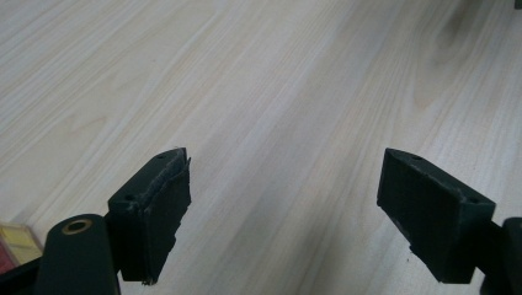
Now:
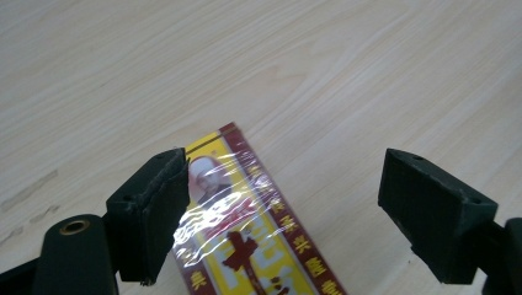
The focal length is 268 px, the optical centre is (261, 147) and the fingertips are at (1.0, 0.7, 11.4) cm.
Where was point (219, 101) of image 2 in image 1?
[3, 180]
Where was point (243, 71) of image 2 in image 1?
[33, 132]
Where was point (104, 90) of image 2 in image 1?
out of view
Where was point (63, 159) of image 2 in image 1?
out of view
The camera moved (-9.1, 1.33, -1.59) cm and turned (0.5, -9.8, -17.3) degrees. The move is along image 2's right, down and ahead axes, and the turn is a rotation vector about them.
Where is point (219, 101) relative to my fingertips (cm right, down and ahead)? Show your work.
Match in image 1: (3, 180)
Lens distortion: small
Without the rotation = (3, 180) rotated by (-0.5, 9.8, 17.3) degrees = (80, 116)
Disparity in x = 80 − 219 = -139 px
Pixels from centre = 80 − 261 = -181 px
Depth = (focal length × move right − pixels from centre × move ahead) / disparity = (268 × (-9.1) − (-181) × (-1.59)) / (-139) = (-2438.8 − 287.79) / (-139) = -2726.59 / (-139) = 19.6 cm
Right of the camera = (x − centre x) × depth / focal length = (219 − 261) × 19.6 / 268 = -3.1 cm
Down from the camera = (y − centre y) × depth / focal length = (101 − 147) × 19.6 / 268 = -3.4 cm
From the fingertips = (right, down, depth) − fingertips = (-3.1, -3.4, 19.6) − (1.0, 0.7, 11.4) = (-4.1, -4.1, 8.2) cm
If I closed now, would that point be between the fingertips? no
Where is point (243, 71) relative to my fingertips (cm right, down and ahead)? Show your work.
Match in image 1: (33, 132)
Lens distortion: small
Without the rotation = (33, 132) rotated by (-0.5, 9.8, 17.3) degrees = (114, 83)
Disparity in x = 114 − 243 = -129 px
Pixels from centre = 114 − 261 = -147 px
Depth = (focal length × move right − pixels from centre × move ahead) / disparity = (268 × (-9.1) − (-147) × (-1.59)) / (-129) = (-2438.8 − 233.73) / (-129) = -2672.53 / (-129) = 20.7 cm
Right of the camera = (x − centre x) × depth / focal length = (243 − 261) × 20.7 / 268 = -1.4 cm
Down from the camera = (y − centre y) × depth / focal length = (71 − 147) × 20.7 / 268 = -5.9 cm
From the fingertips = (right, down, depth) − fingertips = (-1.4, -5.9, 20.7) − (1.0, 0.7, 11.4) = (-2.4, -6.6, 9.3) cm
If I closed now, would that point be between the fingertips? no
